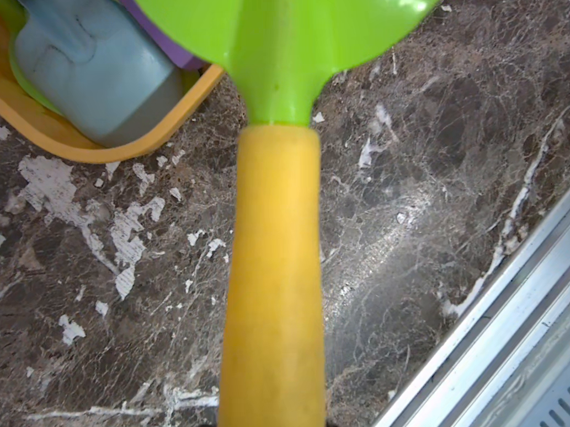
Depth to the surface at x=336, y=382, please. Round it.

0.27m.

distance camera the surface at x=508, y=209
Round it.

0.29m.

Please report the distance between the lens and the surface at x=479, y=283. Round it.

0.29m.

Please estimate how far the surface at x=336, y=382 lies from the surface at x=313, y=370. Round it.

0.22m.

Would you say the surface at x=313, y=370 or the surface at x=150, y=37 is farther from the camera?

The surface at x=150, y=37.

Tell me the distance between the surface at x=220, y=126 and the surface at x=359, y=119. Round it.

0.10m.

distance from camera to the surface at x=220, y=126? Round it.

0.25m.

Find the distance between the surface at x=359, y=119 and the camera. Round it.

0.27m.

